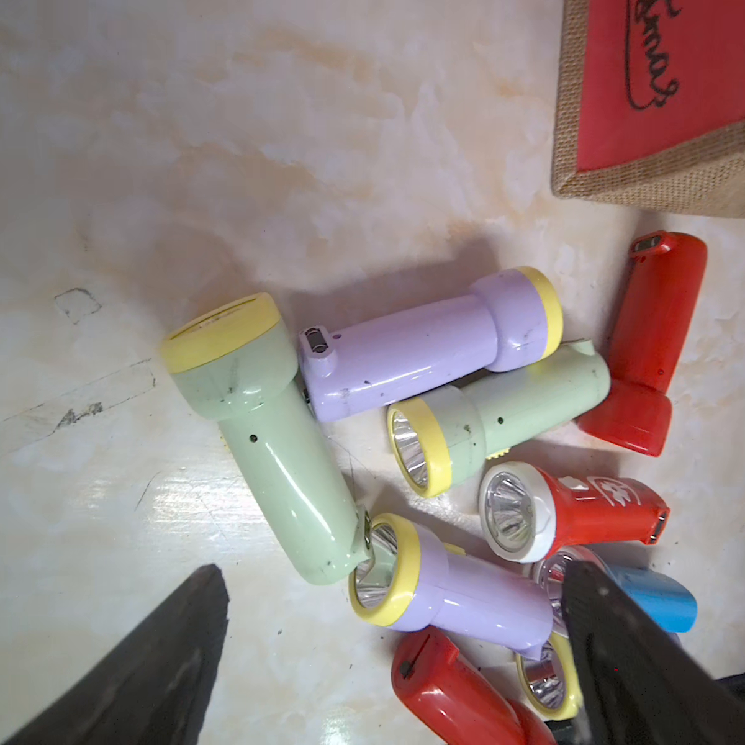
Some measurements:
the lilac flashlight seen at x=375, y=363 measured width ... 3.4 centimeters
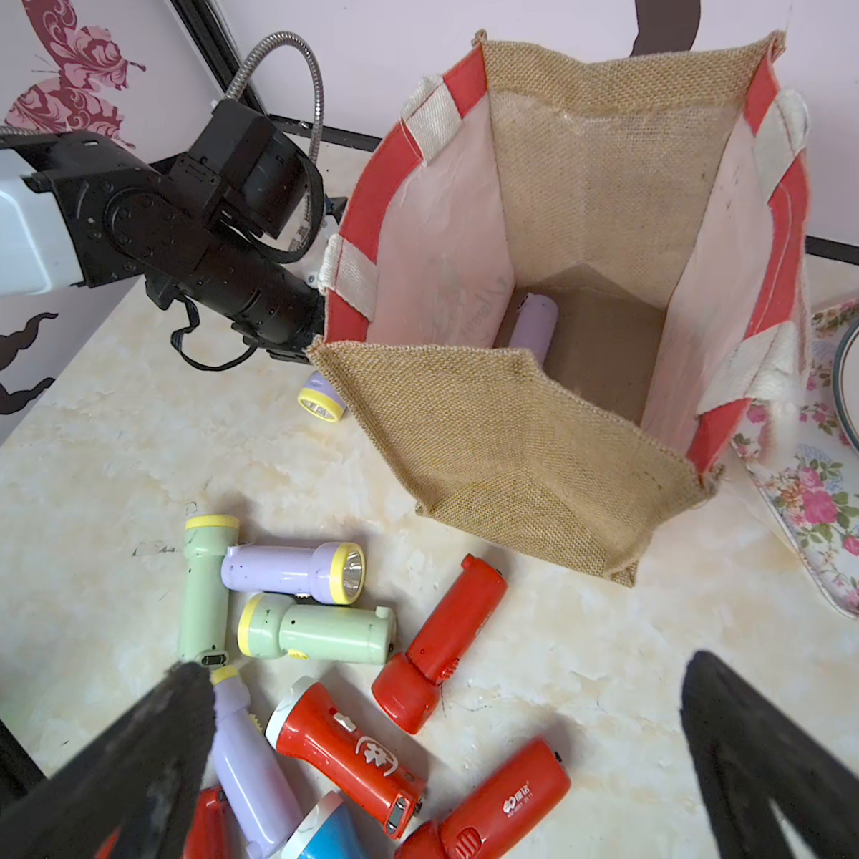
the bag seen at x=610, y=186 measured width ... 21.4 centimeters
